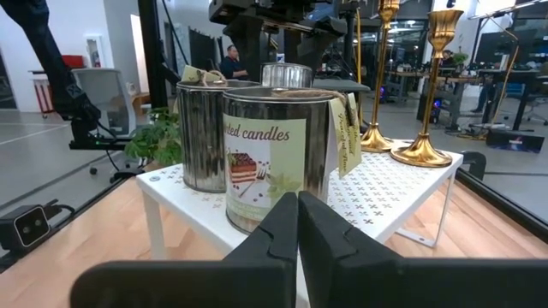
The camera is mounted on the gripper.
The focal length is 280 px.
### Checking: how far is the spot at pixel <131, 16> from my camera right now?
Approximately 4.66 meters.

### Checking: how far is the spot at pixel <301, 172> from my camera right now?
Approximately 0.16 meters.

### Checking: how far is the spot at pixel <98, 80> from my camera right now?
Approximately 2.16 meters.

